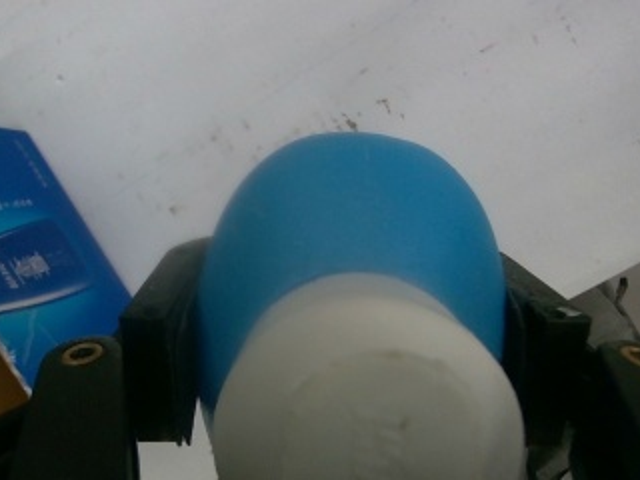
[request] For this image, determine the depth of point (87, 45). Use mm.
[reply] 363 mm
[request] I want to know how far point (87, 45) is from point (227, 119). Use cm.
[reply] 13.9 cm
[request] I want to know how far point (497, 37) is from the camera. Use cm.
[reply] 37.9 cm
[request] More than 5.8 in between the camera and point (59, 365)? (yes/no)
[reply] no
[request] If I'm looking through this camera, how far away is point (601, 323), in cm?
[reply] 55.1 cm
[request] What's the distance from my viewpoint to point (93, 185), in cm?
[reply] 38.3 cm
